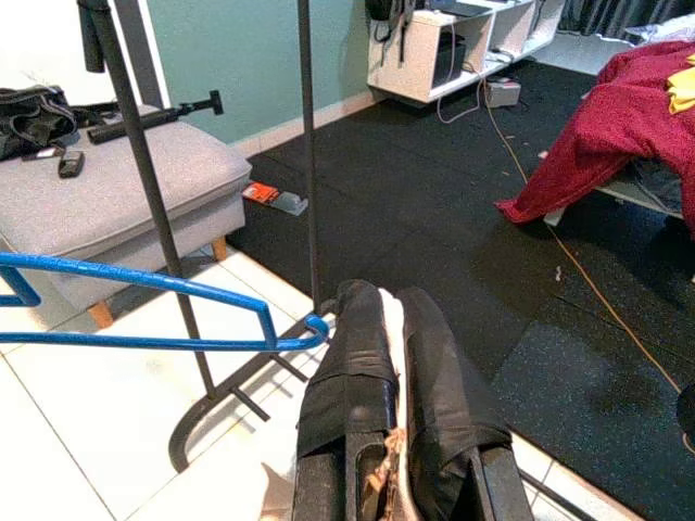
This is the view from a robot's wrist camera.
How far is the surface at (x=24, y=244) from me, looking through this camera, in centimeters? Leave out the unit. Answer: 81.2
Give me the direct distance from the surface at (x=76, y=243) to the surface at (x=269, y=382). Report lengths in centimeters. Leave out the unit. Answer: 48.8
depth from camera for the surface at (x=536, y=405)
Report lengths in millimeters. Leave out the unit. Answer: 958
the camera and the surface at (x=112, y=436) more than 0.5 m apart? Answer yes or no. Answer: Yes.
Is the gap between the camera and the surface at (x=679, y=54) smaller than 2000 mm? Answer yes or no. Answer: Yes.
